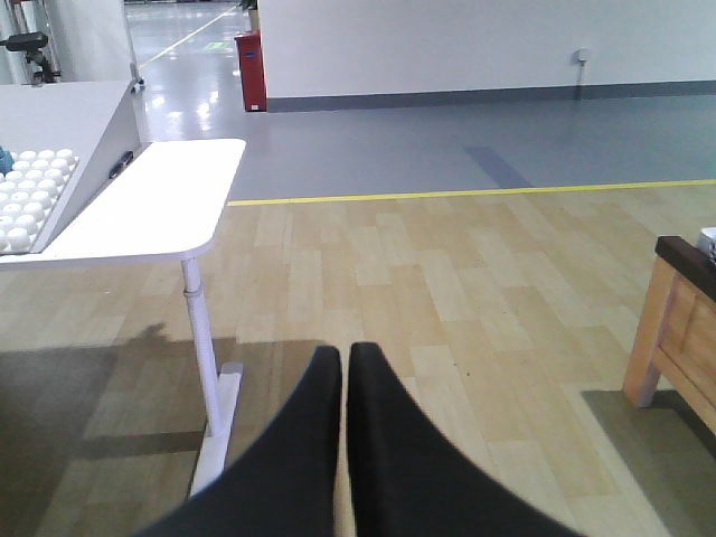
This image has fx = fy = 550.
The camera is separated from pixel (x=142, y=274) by 2.07 m.
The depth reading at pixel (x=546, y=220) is 2.45 m.
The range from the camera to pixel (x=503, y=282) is 1.97 m.
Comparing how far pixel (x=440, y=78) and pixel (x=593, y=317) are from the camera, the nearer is pixel (x=593, y=317).
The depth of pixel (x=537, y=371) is 1.53 m.
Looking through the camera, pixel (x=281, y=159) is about 3.29 m away.
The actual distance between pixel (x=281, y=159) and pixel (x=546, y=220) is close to 1.58 m.
